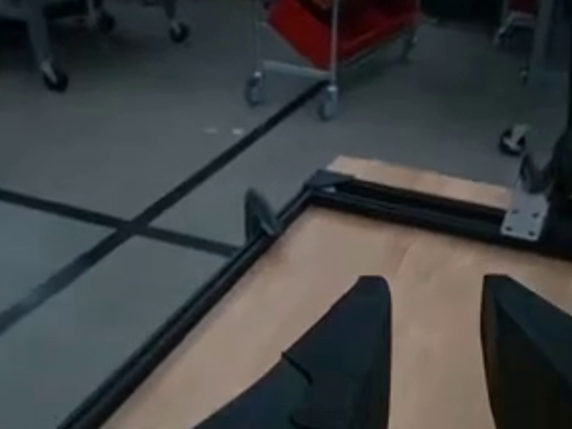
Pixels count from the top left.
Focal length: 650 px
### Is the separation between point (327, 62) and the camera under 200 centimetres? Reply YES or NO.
NO

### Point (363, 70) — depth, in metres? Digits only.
4.003

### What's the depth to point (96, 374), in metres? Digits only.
1.748

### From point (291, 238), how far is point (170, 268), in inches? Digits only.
52.6

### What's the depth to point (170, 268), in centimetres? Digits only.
216.5

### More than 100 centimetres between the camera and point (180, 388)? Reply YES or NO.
NO

